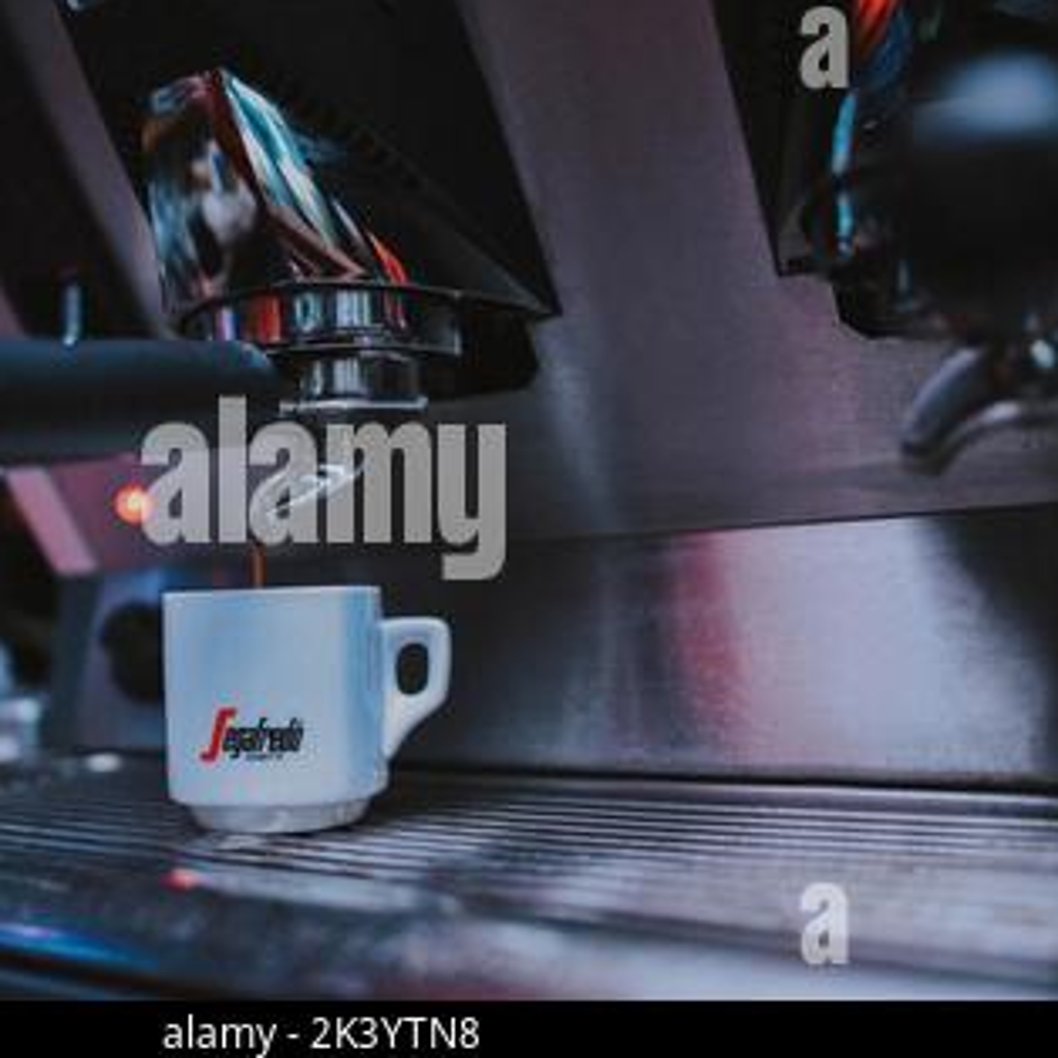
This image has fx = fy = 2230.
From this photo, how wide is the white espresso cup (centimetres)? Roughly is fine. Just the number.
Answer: 7
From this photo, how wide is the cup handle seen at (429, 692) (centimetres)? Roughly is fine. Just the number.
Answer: 2
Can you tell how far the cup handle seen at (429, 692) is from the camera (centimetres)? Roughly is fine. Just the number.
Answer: 63
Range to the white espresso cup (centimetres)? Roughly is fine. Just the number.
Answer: 59
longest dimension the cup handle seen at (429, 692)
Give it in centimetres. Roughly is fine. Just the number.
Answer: 4
